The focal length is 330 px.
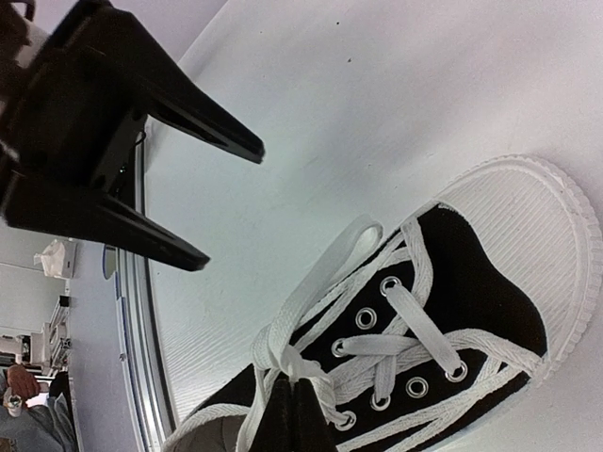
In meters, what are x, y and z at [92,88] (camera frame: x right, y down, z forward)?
(-0.081, -0.056, 0.106)

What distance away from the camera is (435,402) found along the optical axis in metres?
0.10

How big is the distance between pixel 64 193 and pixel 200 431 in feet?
0.44

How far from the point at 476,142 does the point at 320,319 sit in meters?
0.12

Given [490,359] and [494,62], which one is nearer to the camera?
[490,359]

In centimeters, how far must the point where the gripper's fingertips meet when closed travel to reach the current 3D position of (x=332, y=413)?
2.1

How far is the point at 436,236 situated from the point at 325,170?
11.5 centimetres

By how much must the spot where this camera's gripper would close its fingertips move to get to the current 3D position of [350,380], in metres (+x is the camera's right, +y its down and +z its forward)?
(0.018, 0.005, 0.014)

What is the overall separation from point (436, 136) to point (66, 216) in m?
0.18

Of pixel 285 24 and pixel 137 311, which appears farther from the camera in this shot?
pixel 137 311

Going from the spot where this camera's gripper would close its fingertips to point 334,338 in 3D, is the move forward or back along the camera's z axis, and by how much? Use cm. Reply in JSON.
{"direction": "forward", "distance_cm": 2.9}

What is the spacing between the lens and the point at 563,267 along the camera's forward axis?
0.279ft

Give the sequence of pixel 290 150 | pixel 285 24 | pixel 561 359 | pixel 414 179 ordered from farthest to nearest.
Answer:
pixel 285 24 > pixel 290 150 > pixel 414 179 > pixel 561 359

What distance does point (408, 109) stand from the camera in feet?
0.61

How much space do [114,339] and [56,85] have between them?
438 mm

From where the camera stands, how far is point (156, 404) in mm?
301

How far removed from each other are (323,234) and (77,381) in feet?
2.35

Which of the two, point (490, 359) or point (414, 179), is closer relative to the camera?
point (490, 359)

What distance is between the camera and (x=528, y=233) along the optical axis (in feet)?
0.32

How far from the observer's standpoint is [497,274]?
0.335 feet

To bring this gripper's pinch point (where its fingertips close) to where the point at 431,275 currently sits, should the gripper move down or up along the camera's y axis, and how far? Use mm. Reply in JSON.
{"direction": "up", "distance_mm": 33}

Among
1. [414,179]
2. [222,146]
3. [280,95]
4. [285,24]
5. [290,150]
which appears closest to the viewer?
[222,146]

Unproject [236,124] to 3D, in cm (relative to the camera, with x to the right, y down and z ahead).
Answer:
(-2.1, -3.8, 11.6)

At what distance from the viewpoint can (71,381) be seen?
0.62 m

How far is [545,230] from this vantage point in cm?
9.2

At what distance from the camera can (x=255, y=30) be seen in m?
0.34

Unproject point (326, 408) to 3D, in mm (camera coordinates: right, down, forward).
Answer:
(11, 64, 102)
